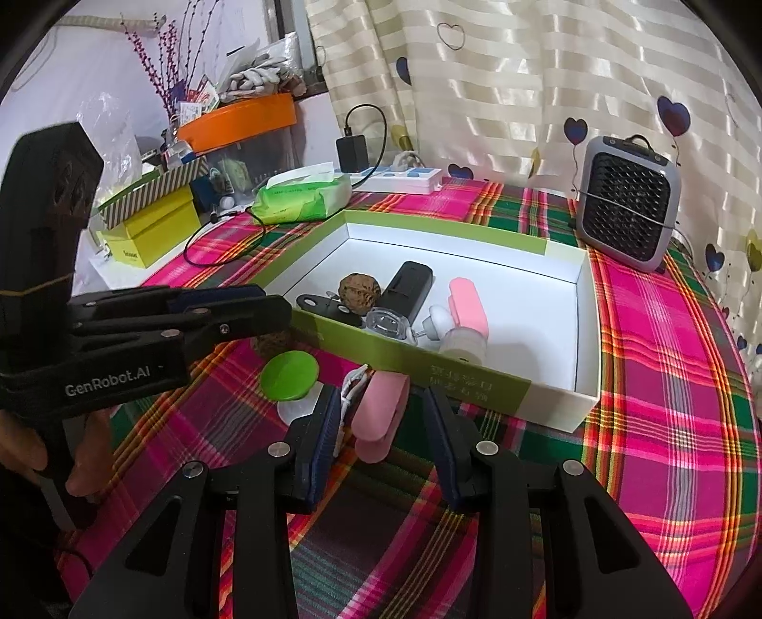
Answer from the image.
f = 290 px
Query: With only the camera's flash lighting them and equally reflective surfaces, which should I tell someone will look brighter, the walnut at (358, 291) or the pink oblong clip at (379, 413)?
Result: the pink oblong clip
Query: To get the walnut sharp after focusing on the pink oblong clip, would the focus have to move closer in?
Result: no
